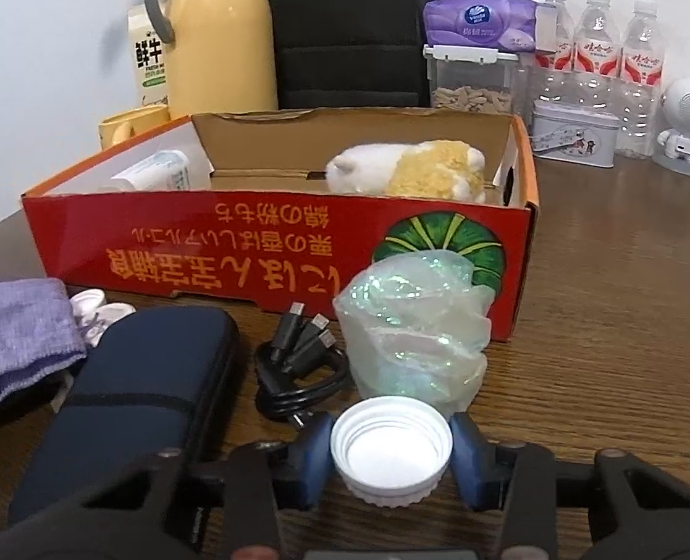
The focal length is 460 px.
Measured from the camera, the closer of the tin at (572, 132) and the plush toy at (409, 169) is the plush toy.
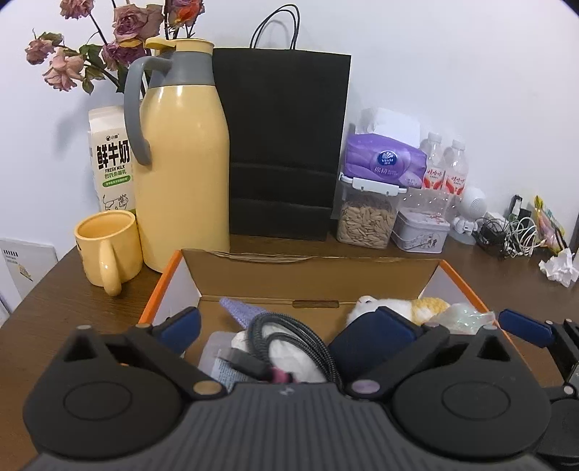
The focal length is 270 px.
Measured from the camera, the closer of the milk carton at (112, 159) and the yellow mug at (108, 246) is the yellow mug.
